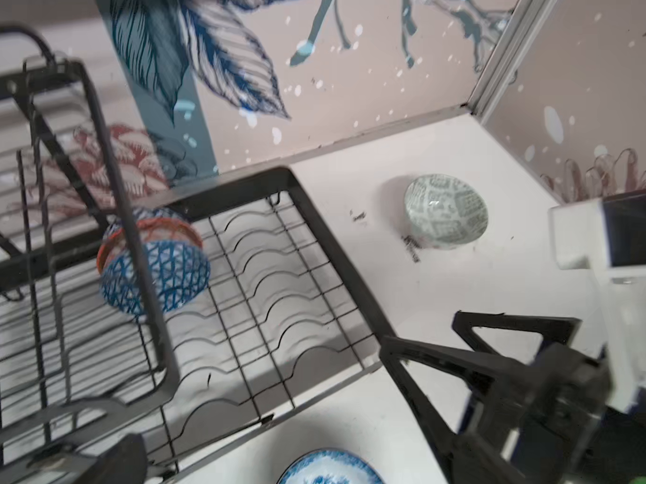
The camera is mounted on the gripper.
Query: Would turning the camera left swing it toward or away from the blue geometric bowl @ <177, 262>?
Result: toward
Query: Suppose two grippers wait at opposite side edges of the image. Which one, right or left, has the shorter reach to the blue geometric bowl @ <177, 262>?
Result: left
